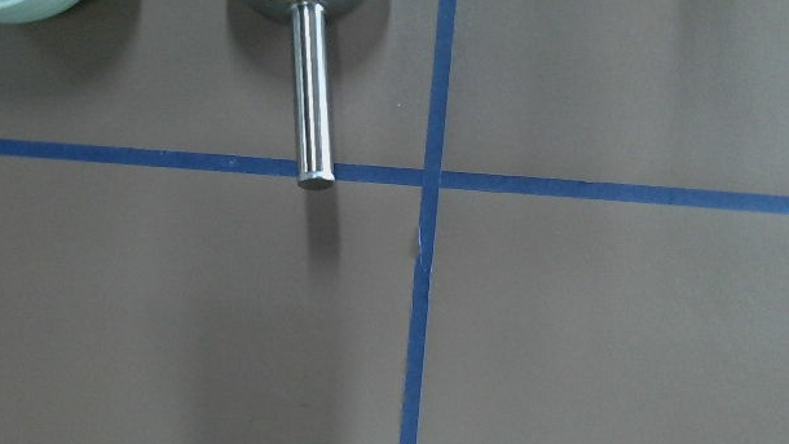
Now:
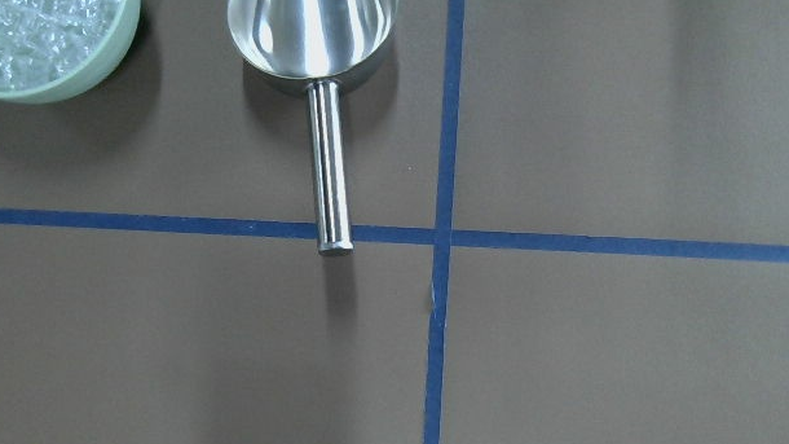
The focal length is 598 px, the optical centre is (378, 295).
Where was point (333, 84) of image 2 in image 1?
[318, 6]
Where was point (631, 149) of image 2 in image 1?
[633, 90]
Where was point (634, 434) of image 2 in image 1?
[623, 388]
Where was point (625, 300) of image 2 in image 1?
[619, 249]
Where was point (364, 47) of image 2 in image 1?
out of view
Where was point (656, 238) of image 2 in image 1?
[654, 185]
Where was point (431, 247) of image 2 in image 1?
[419, 189]
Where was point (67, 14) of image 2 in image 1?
out of view
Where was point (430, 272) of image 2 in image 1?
[417, 214]
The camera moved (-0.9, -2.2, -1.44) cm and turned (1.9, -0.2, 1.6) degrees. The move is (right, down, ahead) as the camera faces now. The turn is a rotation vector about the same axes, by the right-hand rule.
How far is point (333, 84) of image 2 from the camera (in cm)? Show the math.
Same point in image 1: (318, 6)
Lens distortion: small
Without the rotation = (318, 6) rotated by (-1.9, 0.2, -1.6) degrees = (313, 32)
Disparity in y = 32 − 84 = -52 px
Pixels from centre = 32 − 295 = -263 px
Depth = (focal length × move down − pixels from centre × move ahead) / disparity = (598 × (-2.2) − (-263) × (-1.44)) / (-52) = (-1315.6 − 378.72) / (-52) = -1694.32 / (-52) = 32.6 cm
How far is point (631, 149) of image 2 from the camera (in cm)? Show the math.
Same point in image 1: (633, 90)
Lens distortion: small
Without the rotation = (633, 90) rotated by (-1.9, 0.2, -1.6) degrees = (627, 105)
Disparity in y = 105 − 149 = -44 px
Pixels from centre = 105 − 295 = -190 px
Depth = (focal length × move down − pixels from centre × move ahead) / disparity = (598 × (-2.2) − (-190) × (-1.44)) / (-44) = (-1315.6 − 273.6) / (-44) = -1589.2 / (-44) = 36.1 cm
